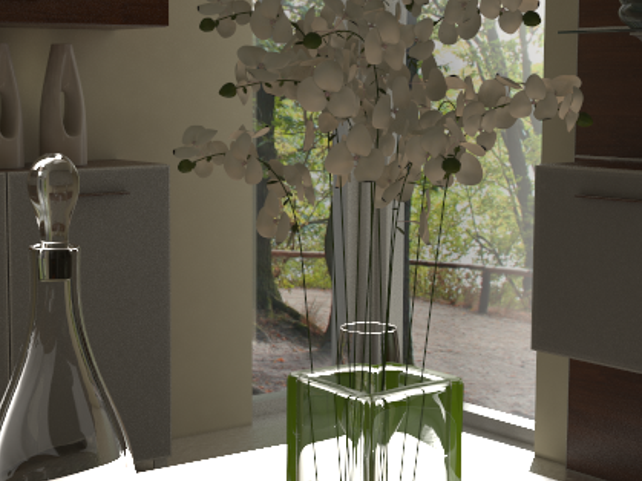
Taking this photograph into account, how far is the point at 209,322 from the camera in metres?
4.93

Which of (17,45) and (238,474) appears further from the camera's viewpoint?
(17,45)

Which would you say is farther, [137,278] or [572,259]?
[137,278]

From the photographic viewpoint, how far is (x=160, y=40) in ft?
15.4

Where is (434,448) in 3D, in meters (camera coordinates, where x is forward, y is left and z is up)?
(1.15, -0.09, -0.17)

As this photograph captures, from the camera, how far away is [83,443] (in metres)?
1.30

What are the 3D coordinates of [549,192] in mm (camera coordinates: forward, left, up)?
(4094, -677, 144)

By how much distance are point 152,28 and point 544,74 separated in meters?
1.34

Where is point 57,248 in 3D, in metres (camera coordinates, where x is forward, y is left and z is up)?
(1.31, 0.26, -0.01)

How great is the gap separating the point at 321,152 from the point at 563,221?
148 centimetres

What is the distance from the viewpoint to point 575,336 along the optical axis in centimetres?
406

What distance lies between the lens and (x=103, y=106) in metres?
4.57

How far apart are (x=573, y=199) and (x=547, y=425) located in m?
1.00

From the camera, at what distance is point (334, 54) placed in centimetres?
112

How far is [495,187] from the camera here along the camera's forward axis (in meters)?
4.96

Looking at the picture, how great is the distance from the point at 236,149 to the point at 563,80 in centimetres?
28

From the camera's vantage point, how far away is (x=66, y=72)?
14.0 ft

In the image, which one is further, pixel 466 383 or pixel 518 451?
pixel 466 383

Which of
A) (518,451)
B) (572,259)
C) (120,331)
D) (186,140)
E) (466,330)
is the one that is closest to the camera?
(186,140)

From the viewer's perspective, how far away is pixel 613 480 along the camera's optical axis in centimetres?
442

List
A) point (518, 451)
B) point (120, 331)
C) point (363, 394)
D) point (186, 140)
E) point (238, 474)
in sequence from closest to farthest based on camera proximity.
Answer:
point (363, 394)
point (186, 140)
point (238, 474)
point (120, 331)
point (518, 451)

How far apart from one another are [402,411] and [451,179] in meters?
0.20

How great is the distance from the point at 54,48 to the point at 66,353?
307 centimetres
